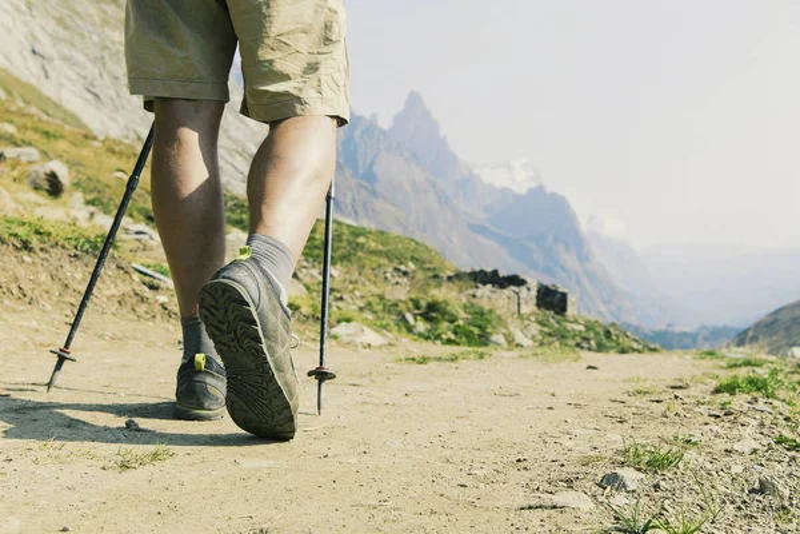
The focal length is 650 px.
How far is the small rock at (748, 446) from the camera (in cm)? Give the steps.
Endpoints: (736, 451), (756, 441)
Actual size ≈ 8.4 cm
Apparent size = √((756 - 736)² + (451 - 441)²) = 22 px
Depth = focal length · actual size / apparent size = 650 · 8.4 / 22 = 248.2 cm
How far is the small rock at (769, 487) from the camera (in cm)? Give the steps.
Endpoints: (756, 483), (784, 491)
Actual size ≈ 8.2 cm
Apparent size = √((784 - 756)² + (491 - 483)²) = 29 px
Depth = focal length · actual size / apparent size = 650 · 8.2 / 29 = 183.8 cm
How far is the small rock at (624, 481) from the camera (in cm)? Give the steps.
Endpoints: (601, 478), (642, 480)
Actual size ≈ 11.9 cm
Apparent size = √((642 - 601)² + (480 - 478)²) = 41 px
Depth = focal length · actual size / apparent size = 650 · 11.9 / 41 = 188.7 cm
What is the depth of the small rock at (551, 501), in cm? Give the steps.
Endpoints: (519, 505), (595, 506)
Actual size ≈ 20.2 cm
Apparent size = √((595 - 519)² + (506 - 505)²) = 76 px
Depth = focal length · actual size / apparent size = 650 · 20.2 / 76 = 172.8 cm
